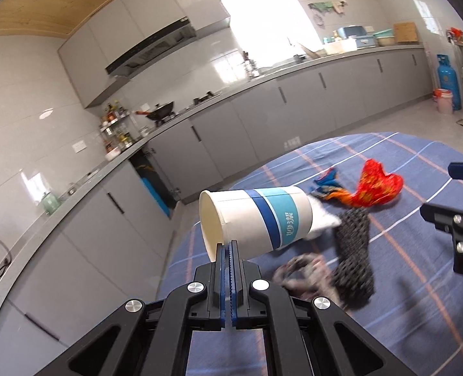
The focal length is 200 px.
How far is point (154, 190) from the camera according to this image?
168.7 centimetres

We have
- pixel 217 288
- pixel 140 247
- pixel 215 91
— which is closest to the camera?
pixel 217 288

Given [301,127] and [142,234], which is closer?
[142,234]

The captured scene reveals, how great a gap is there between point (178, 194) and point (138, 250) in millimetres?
931

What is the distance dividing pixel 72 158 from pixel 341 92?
248.2 cm

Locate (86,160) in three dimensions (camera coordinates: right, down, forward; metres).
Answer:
(-1.330, -0.273, 1.477)

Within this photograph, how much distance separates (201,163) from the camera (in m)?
1.763

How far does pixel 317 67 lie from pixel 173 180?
5.519ft

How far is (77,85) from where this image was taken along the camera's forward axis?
1.468 metres

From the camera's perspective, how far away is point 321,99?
1.543 meters

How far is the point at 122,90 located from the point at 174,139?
1.056m

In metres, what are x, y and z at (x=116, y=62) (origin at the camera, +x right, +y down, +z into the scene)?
(-1.029, -1.175, 1.339)

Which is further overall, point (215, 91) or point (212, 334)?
point (215, 91)

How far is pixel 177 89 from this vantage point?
1920mm

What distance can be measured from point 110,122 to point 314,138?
2.094 m

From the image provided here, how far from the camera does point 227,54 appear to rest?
1802 mm

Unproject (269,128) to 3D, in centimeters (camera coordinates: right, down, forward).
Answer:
(33.1, -51.7, 165.5)

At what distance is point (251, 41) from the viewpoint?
1.748 m

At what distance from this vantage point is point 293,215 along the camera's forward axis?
14.9 centimetres

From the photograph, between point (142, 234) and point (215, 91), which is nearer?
point (142, 234)

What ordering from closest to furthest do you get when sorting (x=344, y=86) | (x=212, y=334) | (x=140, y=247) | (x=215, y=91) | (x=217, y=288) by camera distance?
(x=217, y=288) < (x=212, y=334) < (x=140, y=247) < (x=344, y=86) < (x=215, y=91)

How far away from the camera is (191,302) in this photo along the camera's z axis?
6.6 centimetres

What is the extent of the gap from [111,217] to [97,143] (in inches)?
49.78
